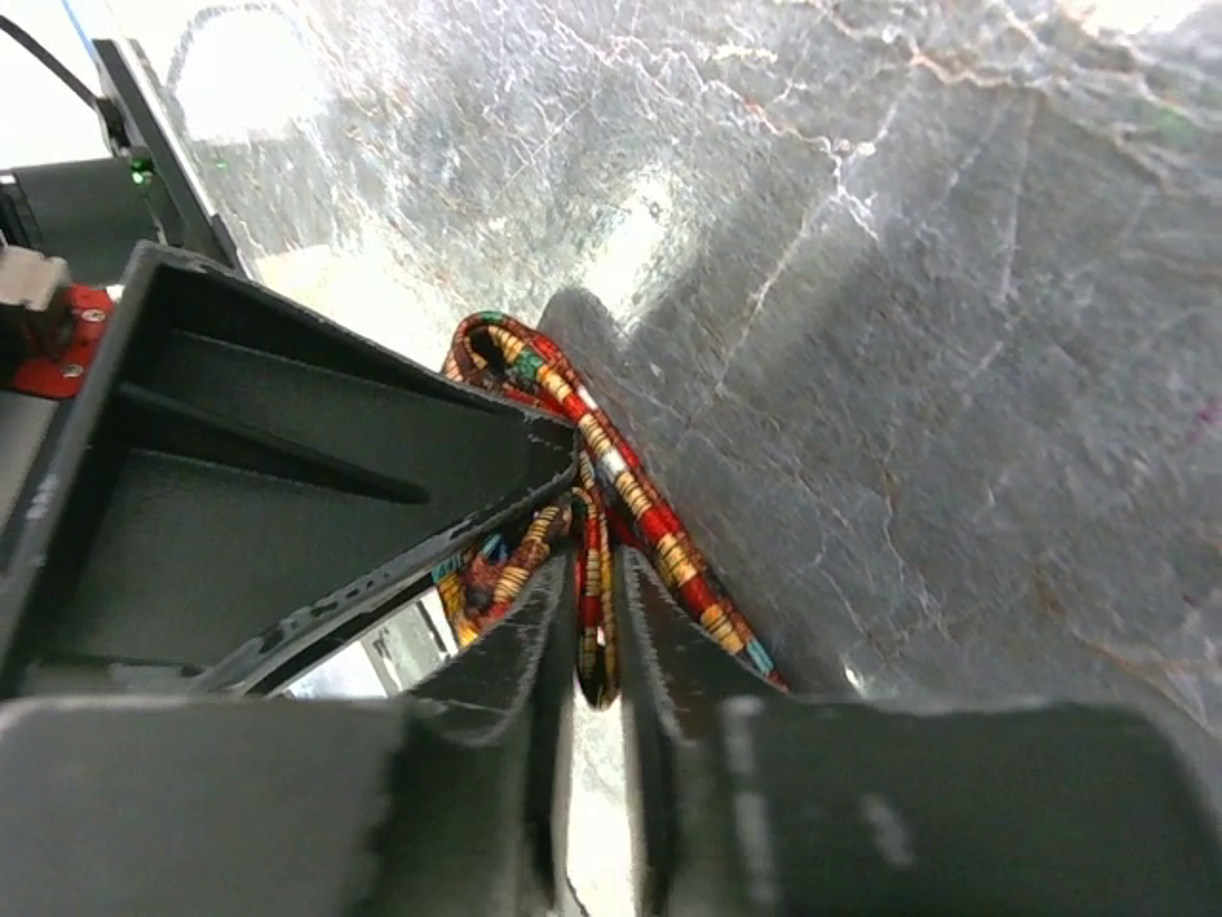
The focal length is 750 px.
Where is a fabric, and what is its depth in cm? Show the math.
Pixel: (499, 354)
Edges: (447, 618), (650, 482)
Span in the image = √((650 - 447)² + (618 - 482)²) = 244 px
Actual span ≈ 4.6 cm
Depth = focal length × actual span / span in the image = 750 × 4.6 / 244 = 14.1 cm
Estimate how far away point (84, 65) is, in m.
0.452
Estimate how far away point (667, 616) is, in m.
0.109
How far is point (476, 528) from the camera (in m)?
0.130
